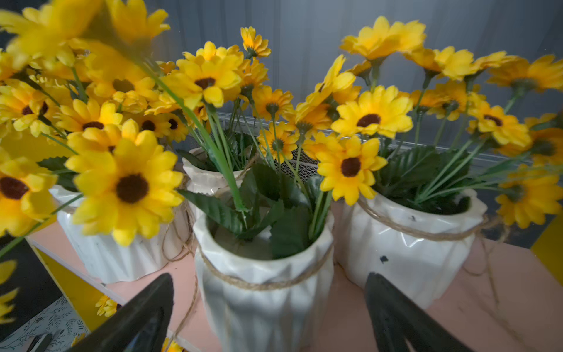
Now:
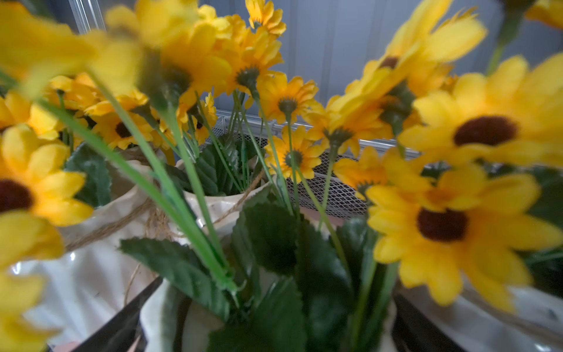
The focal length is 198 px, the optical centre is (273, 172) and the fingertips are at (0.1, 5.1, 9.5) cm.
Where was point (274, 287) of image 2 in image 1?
[268, 212]
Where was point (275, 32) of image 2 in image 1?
[262, 54]
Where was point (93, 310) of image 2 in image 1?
[137, 253]
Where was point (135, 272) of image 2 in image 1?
[166, 231]
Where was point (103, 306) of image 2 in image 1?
[144, 251]
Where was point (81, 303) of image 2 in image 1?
[130, 247]
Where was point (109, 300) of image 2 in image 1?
[148, 247]
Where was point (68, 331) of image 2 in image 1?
[118, 274]
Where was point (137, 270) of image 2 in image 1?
[167, 229]
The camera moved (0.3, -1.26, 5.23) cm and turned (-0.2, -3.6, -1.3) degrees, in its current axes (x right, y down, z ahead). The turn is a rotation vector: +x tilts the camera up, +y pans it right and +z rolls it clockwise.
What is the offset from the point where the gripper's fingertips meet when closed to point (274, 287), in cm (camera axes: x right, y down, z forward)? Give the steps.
Same point in image 1: (268, 212)
Lens distortion: small
Corrected for the turn = (268, 212) rotated by (0.2, 3.6, 1.3) degrees = (280, 211)
Parallax in y = 211 - 287 = -76 px
Pixels from centre = 211 - 172 = 39 px
Depth = (focal length * move down - pixels from centre * move ahead) / parallax = (198 * (-1.26) - 39 * 5.23) / (-76) = (-249.48 - 203.97) / (-76) = -453.45 / (-76) = 6.0 cm
Right of the camera ≈ 0.0 cm
Down from the camera ≈ 3.2 cm
From the fingertips = (right, down, depth) - fingertips = (0.0, 3.2, 6.0) - (0.1, 5.1, 9.5) = (-0.1, -1.9, -3.5) cm
If I closed now, would that point be between the fingertips? no
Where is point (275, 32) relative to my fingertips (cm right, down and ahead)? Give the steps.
Same point in image 1: (262, 54)
Lens distortion: small, but non-square pixels can throw off triangulation
Depth ≈ 14.4 cm
Right of the camera ≈ 0.1 cm
Down from the camera ≈ -9.6 cm
From the fingertips = (right, down, depth) - fingertips = (0.1, -9.6, 14.4) - (0.1, 5.1, 9.5) = (0.0, -14.7, 4.9) cm
If I closed now, would that point be between the fingertips? no
